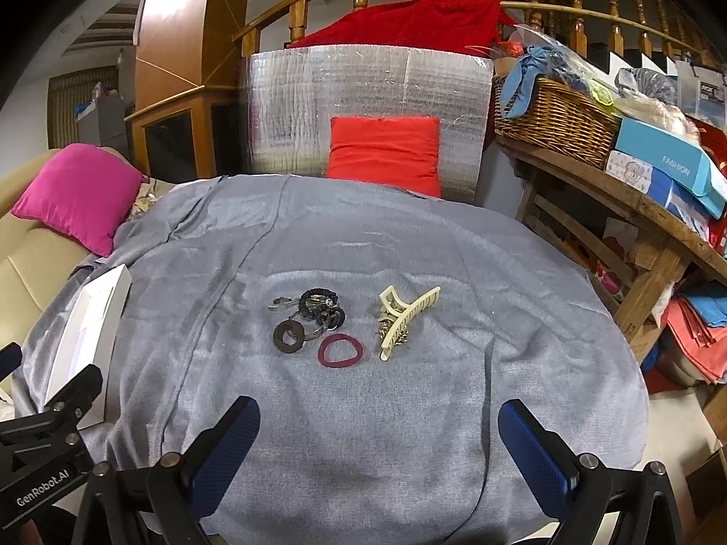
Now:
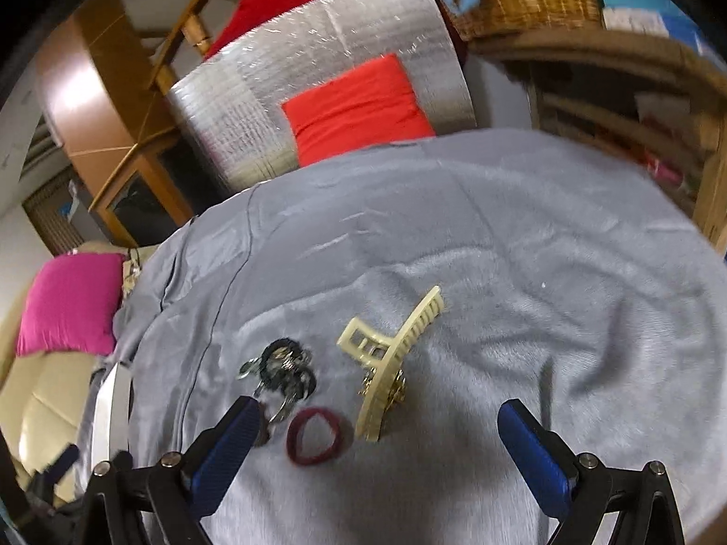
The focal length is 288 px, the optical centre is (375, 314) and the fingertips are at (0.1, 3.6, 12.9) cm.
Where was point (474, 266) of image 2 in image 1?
[454, 290]
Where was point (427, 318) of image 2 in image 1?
[428, 302]
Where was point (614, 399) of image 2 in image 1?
[526, 370]
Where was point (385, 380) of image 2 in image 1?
[401, 326]
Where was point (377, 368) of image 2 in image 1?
[398, 318]
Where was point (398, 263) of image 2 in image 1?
[406, 272]
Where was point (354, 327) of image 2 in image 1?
[390, 291]
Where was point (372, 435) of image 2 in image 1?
[384, 356]
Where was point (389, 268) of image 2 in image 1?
[401, 273]
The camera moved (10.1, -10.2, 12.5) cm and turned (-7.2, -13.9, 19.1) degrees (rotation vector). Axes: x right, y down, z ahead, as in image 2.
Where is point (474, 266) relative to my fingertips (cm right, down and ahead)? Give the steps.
In image 1: (454, 290)
Lens distortion: small
Corrected for the turn = (454, 290) rotated by (7.2, 13.9, -19.1) degrees = (517, 209)
Disparity in y = 209 − 266 = -57 px
Pixels from centre = 209 − 314 = -105 px
Depth = (focal length × move down − pixels from centre × move ahead) ÷ disparity = (288 × (-10.2) − (-105) × 12.5) ÷ (-57) = (-2937.6 − (-1312.5)) ÷ (-57) = -1625.1 ÷ (-57) = 28.5 cm
Right of the camera ≈ 10.3 cm
Down from the camera ≈ -5.0 cm
Offset = (right, down, depth) − fingertips = (10.3, -5.0, 28.5) − (0.1, 3.6, 12.9) = (10.2, -8.6, 15.6) cm
Between the fingers? no
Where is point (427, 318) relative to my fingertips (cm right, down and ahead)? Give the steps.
In image 1: (428, 302)
Lens distortion: small
Corrected for the turn = (428, 302) rotated by (7.2, 13.9, -19.1) degrees = (491, 233)
Disparity in y = 233 − 318 = -85 px
Pixels from centre = 233 − 314 = -81 px
Depth = (focal length × move down − pixels from centre × move ahead) ÷ disparity = (288 × (-10.2) − (-81) × 12.5) ÷ (-85) = (-2937.6 − (-1012.5)) ÷ (-85) = -1925.1 ÷ (-85) = 22.6 cm
Right of the camera = (x − centre x) × depth ÷ focal length = (427 − 375) × 22.6 ÷ 288 = 4.1 cm
Down from the camera = (y − centre y) × depth ÷ focal length = (318 − 314) × 22.6 ÷ 288 = 0.3 cm
Offset = (right, down, depth) − fingertips = (4.1, 0.3, 22.6) − (0.1, 3.6, 12.9) = (4.0, -3.3, 9.7) cm
Between the fingers? no
